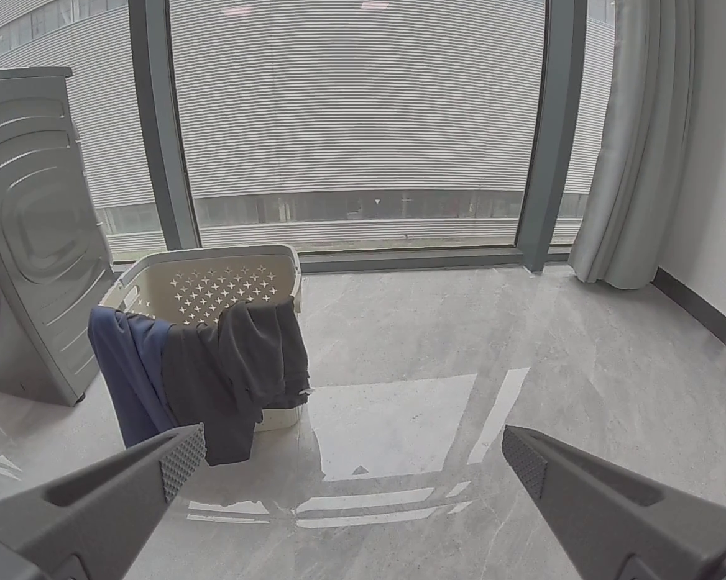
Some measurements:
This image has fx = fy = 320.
Q1. Where along the depth axis is the spot at <186, 363>, counting from the camera in mm? Format: JSON
A1. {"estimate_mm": 495}

Q2. Work out how far the basket @ <208, 287> is from the camera's viewpoint. [mm] Format: JSON
A2. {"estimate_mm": 733}

Q3. Tell me the distance from the viewpoint to the spot at <491, 377>. [mm] Format: JSON
A3. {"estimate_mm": 851}

Q4. What's the depth of the spot at <122, 223> in this frame in mm? Format: JSON
A4. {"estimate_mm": 1161}

Q5. depth of the spot at <329, 251>
[mm] Format: JSON
A5. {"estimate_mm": 1375}

Q6. Which one is more distant from the lens: the spot at <202, 268> or the spot at <306, 223>? Format: JSON
A6. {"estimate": "spot at <306, 223>"}

